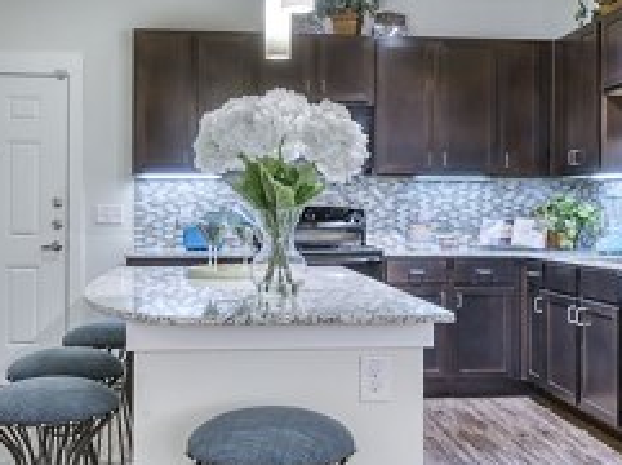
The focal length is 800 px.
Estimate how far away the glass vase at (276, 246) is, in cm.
228.7
